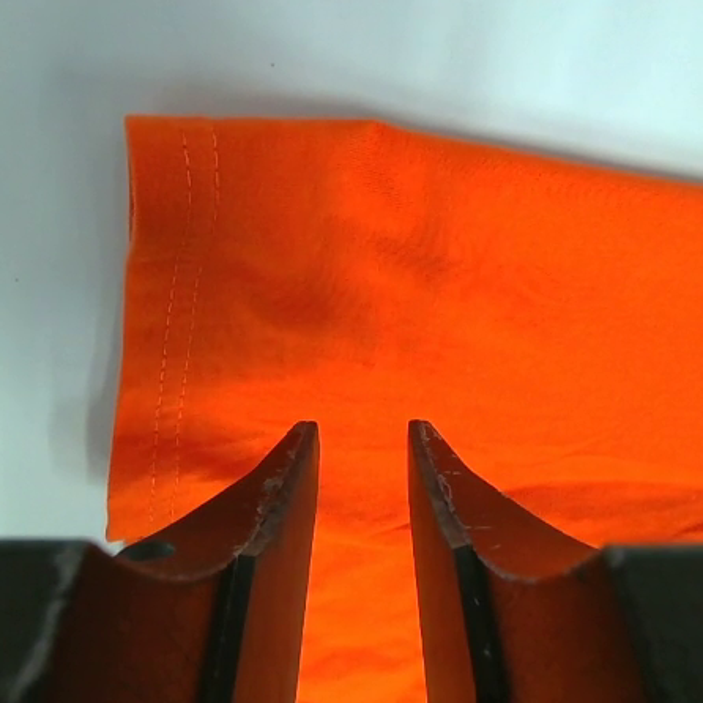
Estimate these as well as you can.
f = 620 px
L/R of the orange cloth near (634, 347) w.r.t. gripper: right
